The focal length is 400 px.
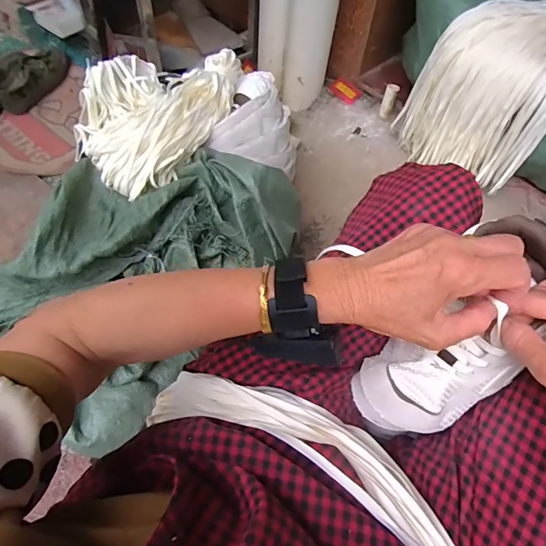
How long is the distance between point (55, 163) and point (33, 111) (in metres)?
0.191

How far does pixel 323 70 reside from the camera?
1.044 m

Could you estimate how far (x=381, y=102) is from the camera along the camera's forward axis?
102.4 centimetres

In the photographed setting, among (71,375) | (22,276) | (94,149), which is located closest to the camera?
(71,375)

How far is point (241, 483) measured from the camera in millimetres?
270

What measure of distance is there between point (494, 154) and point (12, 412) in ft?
3.000

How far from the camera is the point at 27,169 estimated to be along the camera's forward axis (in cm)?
102.6

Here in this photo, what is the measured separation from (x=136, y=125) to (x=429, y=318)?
599 millimetres

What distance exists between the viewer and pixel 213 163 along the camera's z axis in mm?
681

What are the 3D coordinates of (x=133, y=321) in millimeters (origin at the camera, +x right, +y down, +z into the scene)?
(-99, 35, 282)

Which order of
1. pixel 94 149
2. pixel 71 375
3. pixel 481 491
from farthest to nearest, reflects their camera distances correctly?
pixel 94 149 → pixel 481 491 → pixel 71 375

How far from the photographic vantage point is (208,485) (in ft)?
0.869

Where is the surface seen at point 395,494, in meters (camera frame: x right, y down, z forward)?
(0.098, 0.177, 0.318)

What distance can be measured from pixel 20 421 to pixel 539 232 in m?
0.404

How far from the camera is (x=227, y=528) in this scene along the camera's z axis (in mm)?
235

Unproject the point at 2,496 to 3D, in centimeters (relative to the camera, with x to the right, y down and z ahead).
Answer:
(-12.9, 10.6, 18.9)

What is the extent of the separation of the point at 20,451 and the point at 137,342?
0.093 m

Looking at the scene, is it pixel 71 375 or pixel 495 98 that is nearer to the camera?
pixel 71 375

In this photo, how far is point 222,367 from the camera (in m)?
0.379

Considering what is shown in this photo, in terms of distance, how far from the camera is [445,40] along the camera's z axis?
78.7 cm

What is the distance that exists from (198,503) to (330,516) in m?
0.096

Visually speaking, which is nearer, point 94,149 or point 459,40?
point 94,149

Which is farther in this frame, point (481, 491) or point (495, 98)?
point (495, 98)
